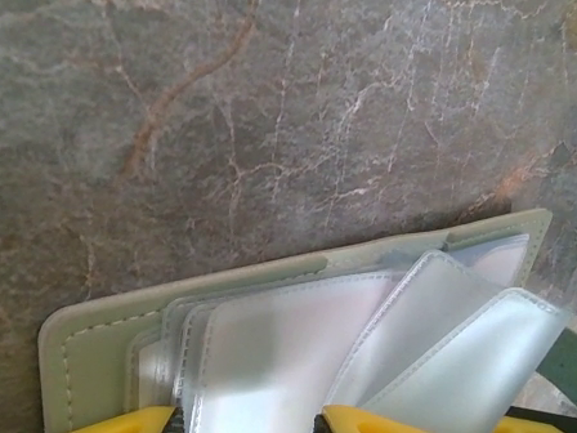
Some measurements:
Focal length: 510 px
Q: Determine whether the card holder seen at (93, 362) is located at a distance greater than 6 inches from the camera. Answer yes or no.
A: no
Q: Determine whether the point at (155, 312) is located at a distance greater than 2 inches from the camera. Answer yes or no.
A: yes
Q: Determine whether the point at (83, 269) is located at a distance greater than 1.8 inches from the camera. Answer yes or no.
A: yes
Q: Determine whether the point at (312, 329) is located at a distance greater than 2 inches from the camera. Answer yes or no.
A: yes
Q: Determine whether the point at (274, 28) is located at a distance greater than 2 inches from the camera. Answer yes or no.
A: yes
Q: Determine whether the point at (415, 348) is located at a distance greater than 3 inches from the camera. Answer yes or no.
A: yes
